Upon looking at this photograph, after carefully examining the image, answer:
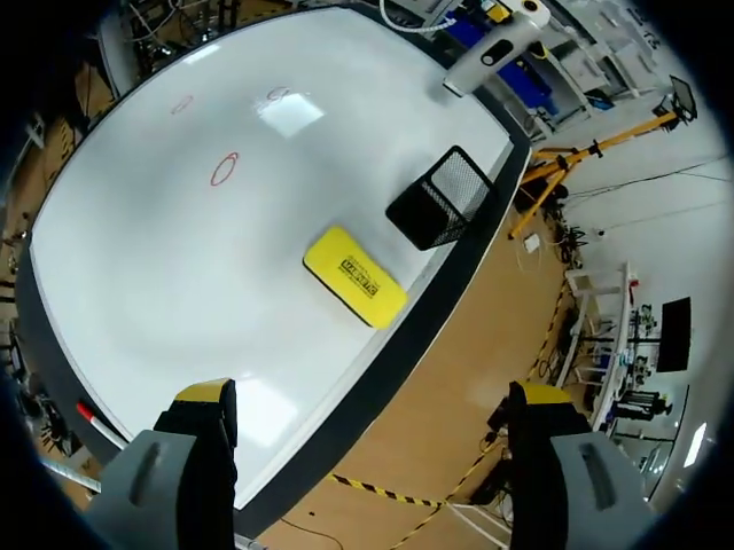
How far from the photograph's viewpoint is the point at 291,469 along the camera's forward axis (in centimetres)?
21.5

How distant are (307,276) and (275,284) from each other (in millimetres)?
35

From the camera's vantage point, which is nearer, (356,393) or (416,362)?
(356,393)

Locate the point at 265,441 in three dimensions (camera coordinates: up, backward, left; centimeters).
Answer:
(-18.2, -20.8, 12.1)

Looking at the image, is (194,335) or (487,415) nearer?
(194,335)

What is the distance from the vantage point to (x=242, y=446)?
0.196 m

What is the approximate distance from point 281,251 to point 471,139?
1.278ft

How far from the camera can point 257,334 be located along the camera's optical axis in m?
0.221

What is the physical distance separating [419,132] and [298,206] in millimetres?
228

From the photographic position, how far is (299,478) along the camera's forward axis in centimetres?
21.7

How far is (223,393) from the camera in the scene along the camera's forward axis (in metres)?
0.084

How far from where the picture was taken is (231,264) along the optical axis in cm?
21.7

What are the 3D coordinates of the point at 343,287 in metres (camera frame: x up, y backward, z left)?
(-0.006, -0.234, 0.029)

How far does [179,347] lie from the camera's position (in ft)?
0.611

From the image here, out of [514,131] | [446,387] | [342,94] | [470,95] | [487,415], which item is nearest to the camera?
[342,94]

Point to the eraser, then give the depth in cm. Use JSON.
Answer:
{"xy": [353, 276], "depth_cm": 23.8}

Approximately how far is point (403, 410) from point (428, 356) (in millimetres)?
314

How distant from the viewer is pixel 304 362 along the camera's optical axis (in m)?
0.236

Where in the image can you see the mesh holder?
(442, 198)
